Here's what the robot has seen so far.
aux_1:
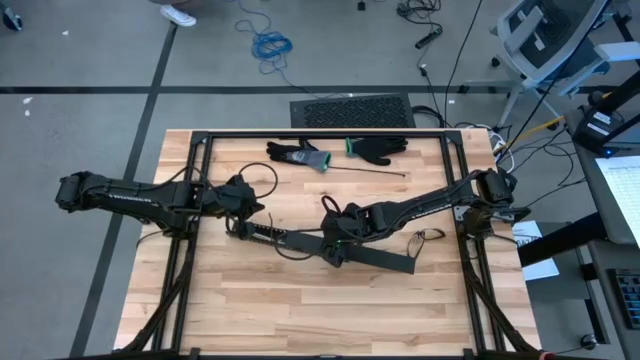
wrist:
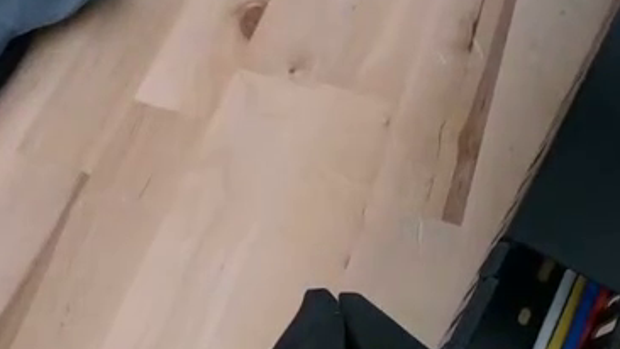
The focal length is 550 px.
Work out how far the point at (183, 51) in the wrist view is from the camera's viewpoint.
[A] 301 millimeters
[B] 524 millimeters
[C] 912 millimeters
[A] 301 millimeters
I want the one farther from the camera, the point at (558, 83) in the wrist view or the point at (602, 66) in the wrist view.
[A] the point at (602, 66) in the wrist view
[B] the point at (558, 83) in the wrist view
[B] the point at (558, 83) in the wrist view
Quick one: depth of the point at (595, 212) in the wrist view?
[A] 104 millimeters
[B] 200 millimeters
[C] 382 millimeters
[B] 200 millimeters
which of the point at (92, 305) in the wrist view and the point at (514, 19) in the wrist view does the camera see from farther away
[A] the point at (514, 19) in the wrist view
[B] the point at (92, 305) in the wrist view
[A] the point at (514, 19) in the wrist view
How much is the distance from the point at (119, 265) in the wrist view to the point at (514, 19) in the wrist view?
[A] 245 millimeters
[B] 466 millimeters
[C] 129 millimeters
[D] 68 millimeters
[A] 245 millimeters
